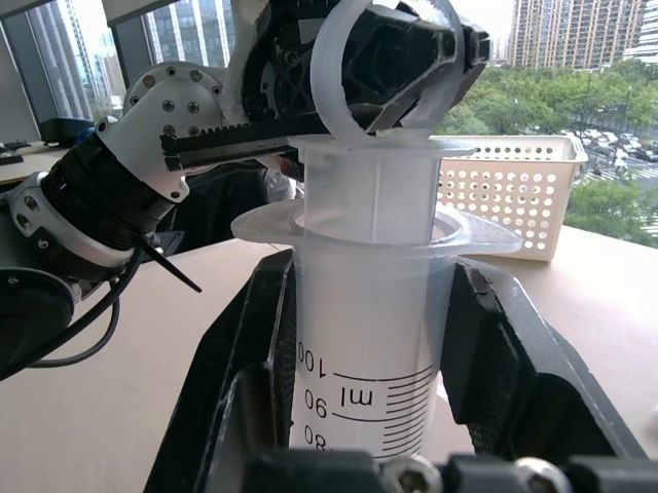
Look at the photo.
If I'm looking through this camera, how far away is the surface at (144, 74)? 203 mm
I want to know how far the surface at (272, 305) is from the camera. 74 mm
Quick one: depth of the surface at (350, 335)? 84 mm
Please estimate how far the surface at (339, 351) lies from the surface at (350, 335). 5 mm
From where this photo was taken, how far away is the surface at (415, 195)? 78 mm
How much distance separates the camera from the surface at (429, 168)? 77 mm
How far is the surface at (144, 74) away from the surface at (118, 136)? 34 mm
